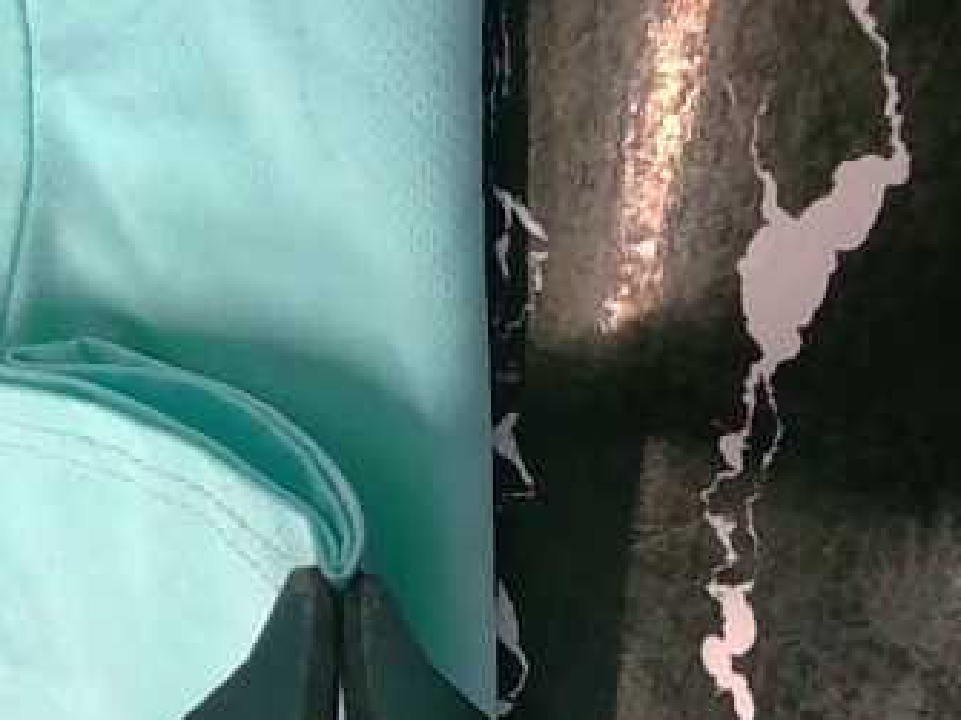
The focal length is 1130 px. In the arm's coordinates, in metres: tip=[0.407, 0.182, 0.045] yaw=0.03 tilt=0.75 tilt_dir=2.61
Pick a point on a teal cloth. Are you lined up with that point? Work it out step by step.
Teal cloth: pixel (76, 50)
Where the gripper would land, going straight down: (448, 512)
Gap right in the picture ≈ -0.071 m
Gap up in the picture ≈ 0.059 m
Picture right, in the arm's axes = (cos(yaw), sin(yaw)) = (cos(0.03), sin(0.03)) = (1.000, 0.030)
Picture up, in the arm's axes = (-sin(yaw), cos(yaw)) = (-0.030, 1.000)
Move = gap right · picture right + gap up · picture up = -0.071 · (1.000, 0.030) + 0.059 · (-0.030, 1.000) = (-0.073, 0.057) m
New position = tip + move = (0.407, 0.182) + (-0.073, 0.057) = (0.334, 0.239) m
Length of the move = √((-0.073)² + 0.057²) = 0.093 m
Lined up (within 0.02 m)? 0.093 ≥ 0.02, so no
